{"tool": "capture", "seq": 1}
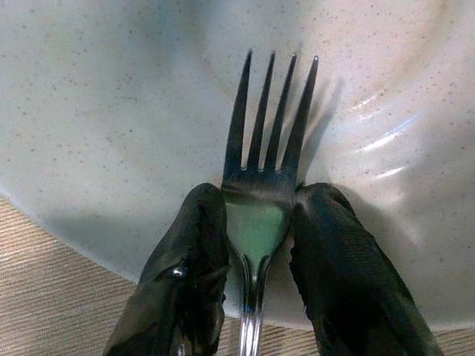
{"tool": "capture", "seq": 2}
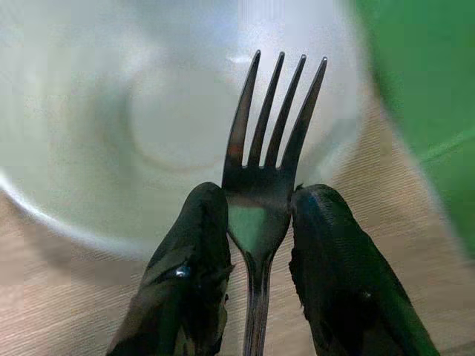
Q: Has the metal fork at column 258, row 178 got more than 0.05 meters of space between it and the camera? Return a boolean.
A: True
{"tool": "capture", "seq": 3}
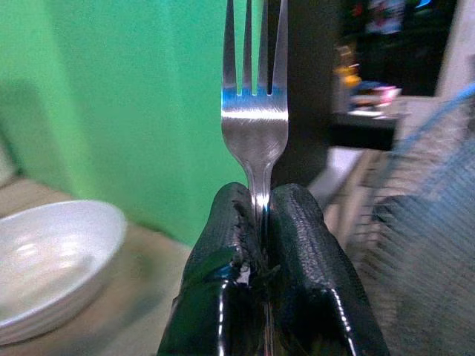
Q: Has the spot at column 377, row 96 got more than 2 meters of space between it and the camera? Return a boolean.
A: False
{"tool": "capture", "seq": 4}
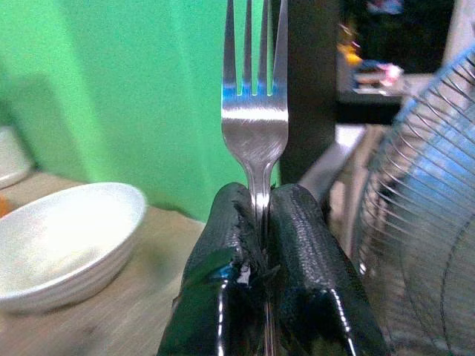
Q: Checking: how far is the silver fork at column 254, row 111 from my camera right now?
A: It's about 0.110 meters away.
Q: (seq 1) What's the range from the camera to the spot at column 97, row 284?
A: 0.091 meters or so.
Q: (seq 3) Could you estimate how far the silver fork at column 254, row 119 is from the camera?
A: I'd estimate 0.110 meters.
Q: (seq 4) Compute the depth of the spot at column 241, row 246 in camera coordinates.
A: It's about 0.064 meters away.
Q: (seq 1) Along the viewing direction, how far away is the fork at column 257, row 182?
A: 0.097 meters.
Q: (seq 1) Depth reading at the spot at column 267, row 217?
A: Estimated at 0.094 meters.
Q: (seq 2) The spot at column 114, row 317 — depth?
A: I'd say 0.141 meters.
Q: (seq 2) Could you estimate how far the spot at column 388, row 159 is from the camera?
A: Roughly 0.164 meters.
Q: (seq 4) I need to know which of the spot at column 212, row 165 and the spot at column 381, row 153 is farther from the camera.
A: It would be the spot at column 212, row 165.
